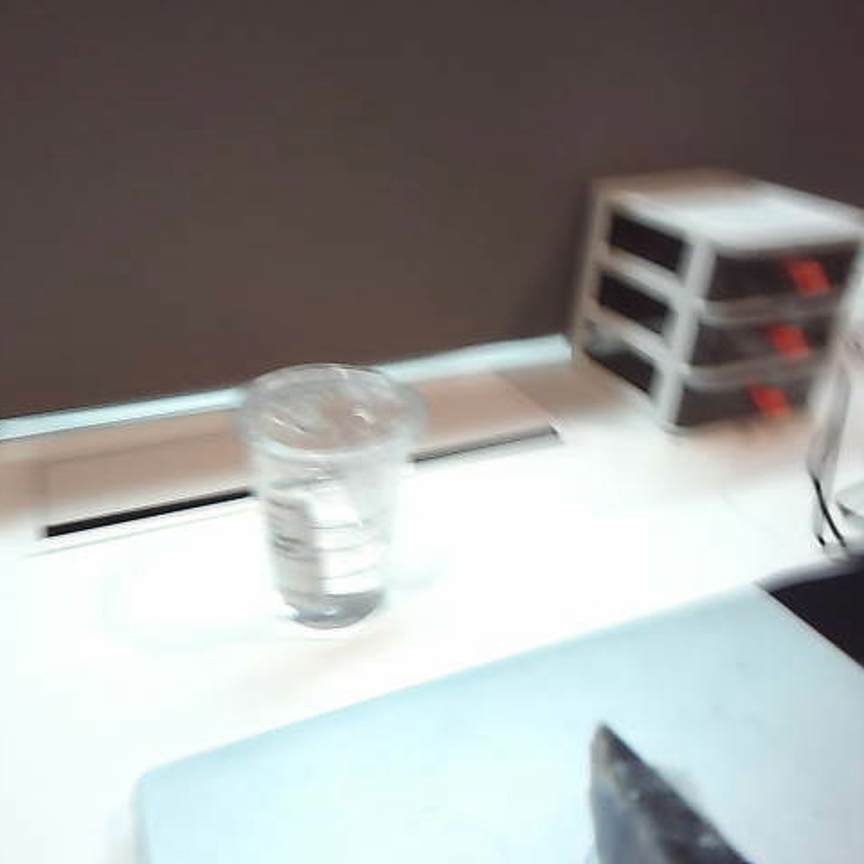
Tell me how much farther the gripper must advance to line up with the cup located at (330, 431). Round it. Approx. 26 cm
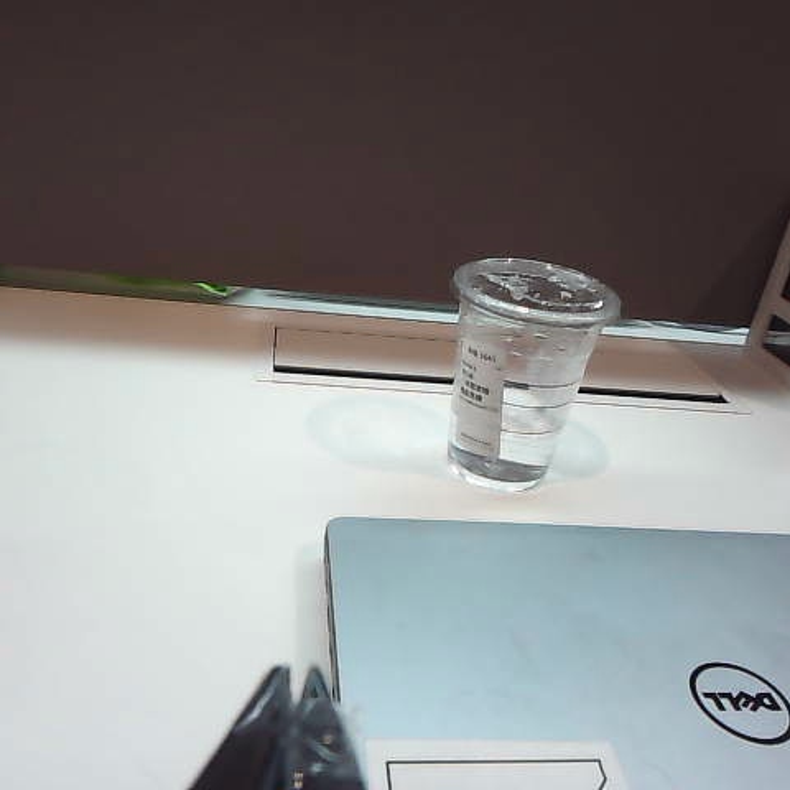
Tell me how much farther the gripper must advance to line up with the laptop located at (715, 657). Round it. Approx. 16 cm
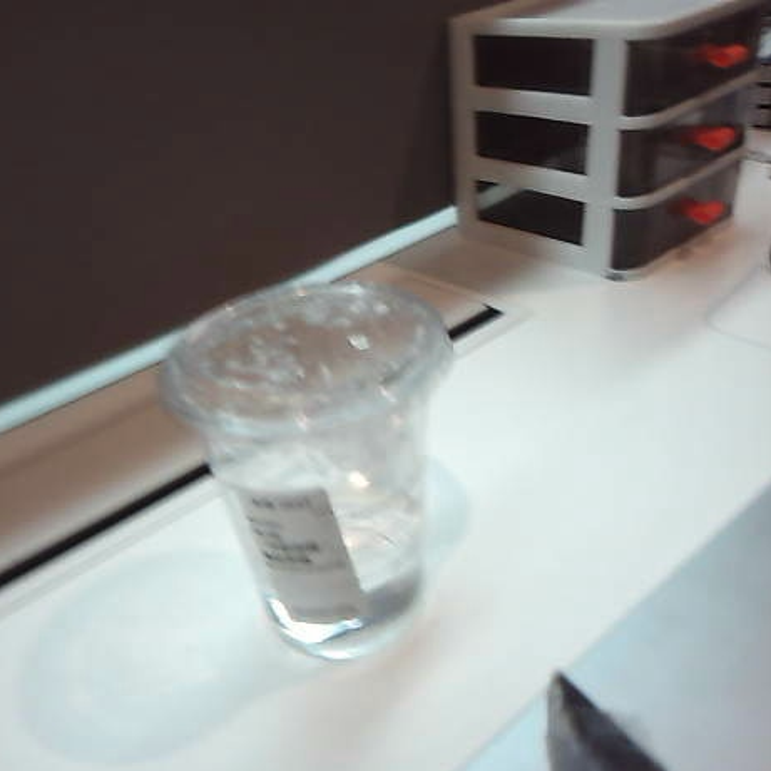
Tell me how much farther the gripper must advance to line up with the cup located at (303, 383). Round it. Approx. 14 cm
